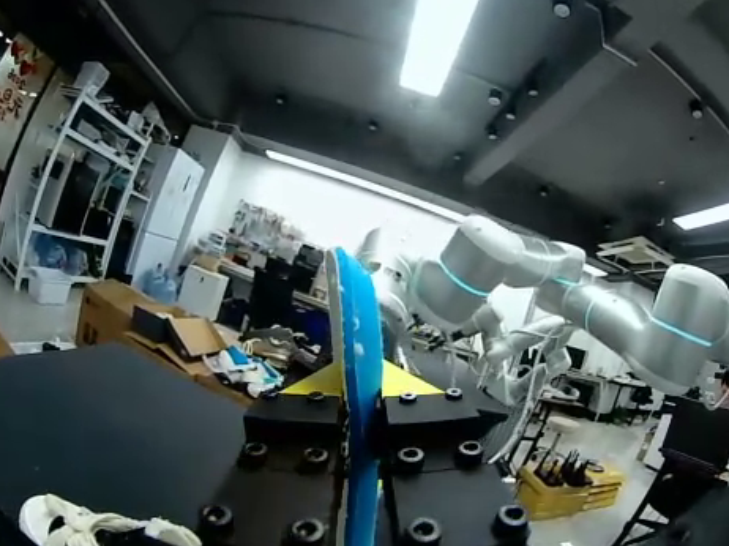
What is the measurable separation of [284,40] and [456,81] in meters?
1.991

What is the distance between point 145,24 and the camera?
7.080ft

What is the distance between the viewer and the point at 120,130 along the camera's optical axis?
241.3cm

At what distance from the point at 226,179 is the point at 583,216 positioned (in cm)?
583.1

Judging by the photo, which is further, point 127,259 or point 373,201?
point 373,201

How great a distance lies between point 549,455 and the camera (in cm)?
187.6

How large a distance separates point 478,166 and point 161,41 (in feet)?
13.791

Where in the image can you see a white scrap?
[87,537]

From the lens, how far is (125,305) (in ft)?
4.623

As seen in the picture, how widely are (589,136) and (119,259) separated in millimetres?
5553

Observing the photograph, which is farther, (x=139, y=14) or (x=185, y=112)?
(x=185, y=112)

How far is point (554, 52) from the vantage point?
1992 mm

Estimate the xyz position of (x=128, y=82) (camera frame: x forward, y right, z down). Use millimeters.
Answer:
(2972, -3081, -2360)

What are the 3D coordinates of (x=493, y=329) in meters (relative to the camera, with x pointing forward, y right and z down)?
(1.397, 0.569, 0.258)

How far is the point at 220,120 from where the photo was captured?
4.505 metres

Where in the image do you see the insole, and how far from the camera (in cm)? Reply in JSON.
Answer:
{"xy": [357, 313], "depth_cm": 10.8}

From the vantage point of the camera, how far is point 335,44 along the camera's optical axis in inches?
115.15

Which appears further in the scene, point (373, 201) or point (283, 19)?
point (373, 201)

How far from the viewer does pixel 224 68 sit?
387.9 cm
